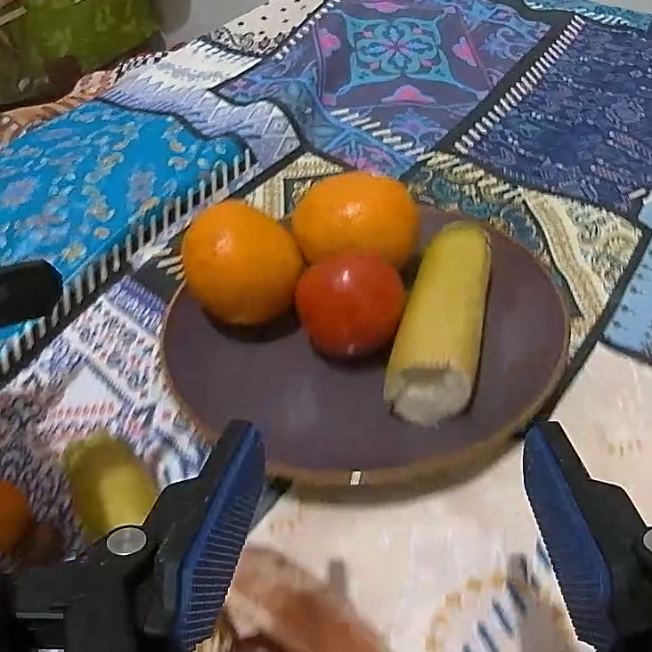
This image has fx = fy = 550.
2.2 inches wide hole, the yellow banana near (440, 326) pass or not yes
Can you estimate how wide the red tomato near (351, 304) actually is? roughly 1.9 inches
Give me the depth of the dark round plate near (318, 415). roughly 9.1 inches
How far off is the red tomato near (351, 304) from whoever took this picture? roughly 9.1 inches
